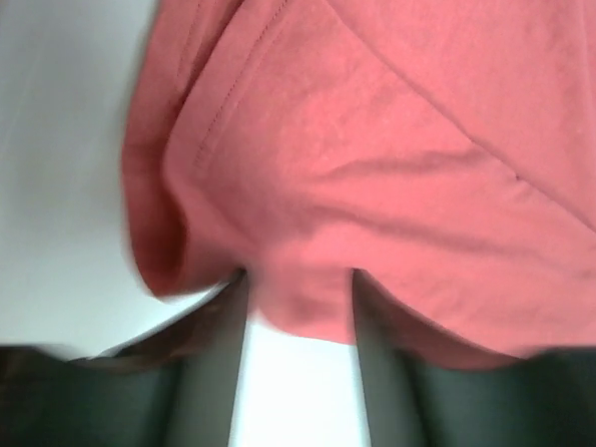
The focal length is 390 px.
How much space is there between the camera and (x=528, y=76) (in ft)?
0.747

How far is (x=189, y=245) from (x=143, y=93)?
59 millimetres

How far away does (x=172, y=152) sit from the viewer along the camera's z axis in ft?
0.492

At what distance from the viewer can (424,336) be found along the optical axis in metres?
0.081

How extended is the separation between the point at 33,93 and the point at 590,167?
1.088 feet

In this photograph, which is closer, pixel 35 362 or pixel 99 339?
pixel 35 362

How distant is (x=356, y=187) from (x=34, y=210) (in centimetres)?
13.8

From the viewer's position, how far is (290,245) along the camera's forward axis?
190 millimetres

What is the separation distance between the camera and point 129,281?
17.1 cm

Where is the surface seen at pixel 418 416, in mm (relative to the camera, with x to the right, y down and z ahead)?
(19, 30, 61)

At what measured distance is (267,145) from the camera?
169 mm

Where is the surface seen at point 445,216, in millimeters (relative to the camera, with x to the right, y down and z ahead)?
(85, -4, 227)

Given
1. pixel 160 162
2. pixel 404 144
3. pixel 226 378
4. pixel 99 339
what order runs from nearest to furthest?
1. pixel 226 378
2. pixel 160 162
3. pixel 99 339
4. pixel 404 144

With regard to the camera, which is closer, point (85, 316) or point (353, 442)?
point (85, 316)

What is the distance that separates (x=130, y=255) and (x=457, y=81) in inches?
7.25

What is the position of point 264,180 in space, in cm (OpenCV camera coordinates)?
(-1.5, -1.9, 17.3)

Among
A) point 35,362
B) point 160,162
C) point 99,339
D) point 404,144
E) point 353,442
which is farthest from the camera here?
point 353,442

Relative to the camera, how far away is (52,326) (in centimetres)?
16.3

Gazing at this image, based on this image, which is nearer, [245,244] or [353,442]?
[245,244]

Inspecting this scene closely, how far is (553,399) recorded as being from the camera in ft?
0.111

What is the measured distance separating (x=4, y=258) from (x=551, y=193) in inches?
12.24

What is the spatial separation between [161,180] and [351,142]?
0.289 ft

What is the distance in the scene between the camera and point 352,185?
0.194 meters
